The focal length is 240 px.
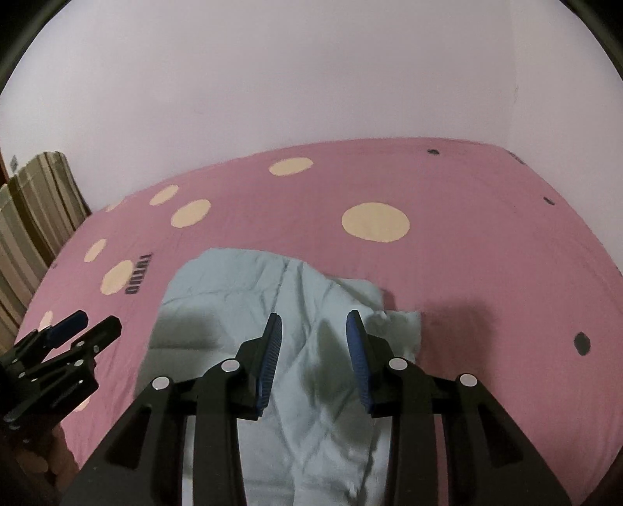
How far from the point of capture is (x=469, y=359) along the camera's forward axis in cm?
19.0

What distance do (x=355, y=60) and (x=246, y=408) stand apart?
778mm

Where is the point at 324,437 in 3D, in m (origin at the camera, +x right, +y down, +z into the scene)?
(0.008, 0.141, 0.153)

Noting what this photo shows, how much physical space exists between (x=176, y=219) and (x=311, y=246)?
34.5cm

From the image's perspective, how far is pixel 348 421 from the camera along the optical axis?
159mm

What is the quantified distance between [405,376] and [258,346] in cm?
5.7

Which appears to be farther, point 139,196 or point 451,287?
point 139,196

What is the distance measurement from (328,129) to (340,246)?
51.2 cm

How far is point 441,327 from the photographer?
222mm

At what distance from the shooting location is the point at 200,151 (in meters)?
0.685

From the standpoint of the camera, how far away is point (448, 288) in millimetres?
254

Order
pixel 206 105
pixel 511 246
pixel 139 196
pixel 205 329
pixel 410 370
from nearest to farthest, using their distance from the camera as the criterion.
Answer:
1. pixel 410 370
2. pixel 205 329
3. pixel 511 246
4. pixel 206 105
5. pixel 139 196

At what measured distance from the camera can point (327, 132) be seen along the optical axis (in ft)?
2.200

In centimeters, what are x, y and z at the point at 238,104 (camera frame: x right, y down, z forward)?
(-23.2, -47.8, 59.1)

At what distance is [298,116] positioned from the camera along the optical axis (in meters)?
0.632

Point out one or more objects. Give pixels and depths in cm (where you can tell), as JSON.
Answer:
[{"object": "pink sheet", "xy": [467, 253], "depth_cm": 28.6}, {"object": "garment", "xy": [241, 288]}]

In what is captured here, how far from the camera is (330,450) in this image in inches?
5.65

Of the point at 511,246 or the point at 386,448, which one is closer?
the point at 386,448
